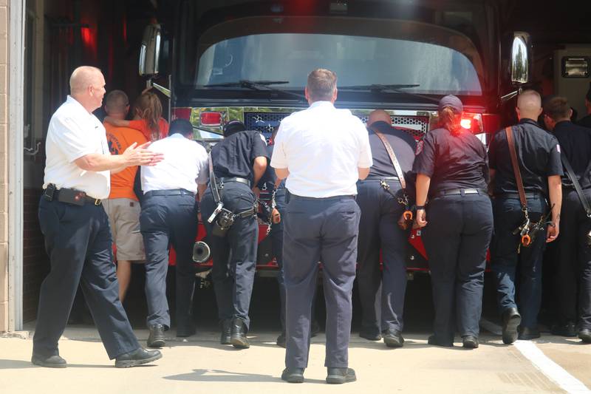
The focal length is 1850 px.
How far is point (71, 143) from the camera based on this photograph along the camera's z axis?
11516mm

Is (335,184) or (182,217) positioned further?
(182,217)

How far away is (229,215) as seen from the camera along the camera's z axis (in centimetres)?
1393

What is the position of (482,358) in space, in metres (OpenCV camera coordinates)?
(1.33, 1.15, 13.12)

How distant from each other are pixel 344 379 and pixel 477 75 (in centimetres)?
551

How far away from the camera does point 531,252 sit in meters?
14.6

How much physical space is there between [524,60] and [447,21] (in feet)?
2.84

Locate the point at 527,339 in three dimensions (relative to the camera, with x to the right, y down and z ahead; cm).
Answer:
(184, 113, 1470)

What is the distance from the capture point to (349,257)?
1145cm

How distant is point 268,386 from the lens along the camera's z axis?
11047 millimetres

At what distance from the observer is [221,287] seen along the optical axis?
1450 cm

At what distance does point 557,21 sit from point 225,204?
41.6ft

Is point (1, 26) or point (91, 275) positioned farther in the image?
point (1, 26)

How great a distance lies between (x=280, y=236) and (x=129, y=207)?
1453mm

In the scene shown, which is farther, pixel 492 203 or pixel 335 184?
pixel 492 203

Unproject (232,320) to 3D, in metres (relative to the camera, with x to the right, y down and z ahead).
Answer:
(-0.48, 0.93, 13.96)

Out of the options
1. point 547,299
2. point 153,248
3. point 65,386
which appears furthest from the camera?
point 547,299

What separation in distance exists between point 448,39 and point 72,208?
544cm

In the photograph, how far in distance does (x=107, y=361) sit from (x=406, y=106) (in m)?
4.31

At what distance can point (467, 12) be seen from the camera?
1631 centimetres

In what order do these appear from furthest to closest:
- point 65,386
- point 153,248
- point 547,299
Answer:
point 547,299 → point 153,248 → point 65,386

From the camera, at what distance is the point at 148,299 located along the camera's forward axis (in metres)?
14.0

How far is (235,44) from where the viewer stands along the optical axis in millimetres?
15852
